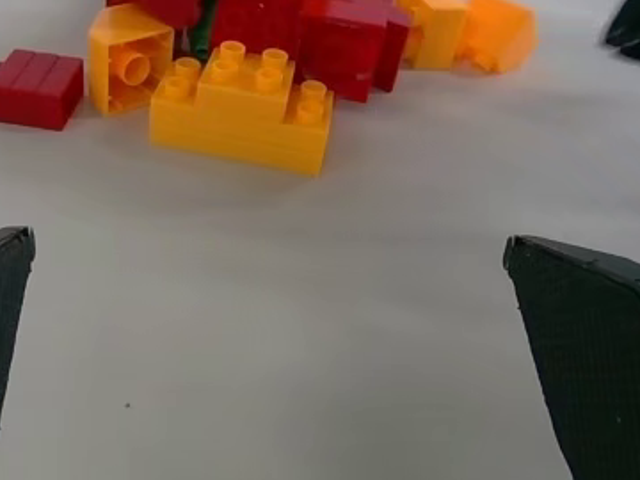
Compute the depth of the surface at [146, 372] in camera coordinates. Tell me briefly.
I'd say 16.4 cm.
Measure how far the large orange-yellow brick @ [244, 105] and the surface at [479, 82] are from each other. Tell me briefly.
Just about 13.3 cm.
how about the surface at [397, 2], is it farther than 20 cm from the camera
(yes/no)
Yes.
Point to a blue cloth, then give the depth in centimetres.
I can't see the blue cloth here.
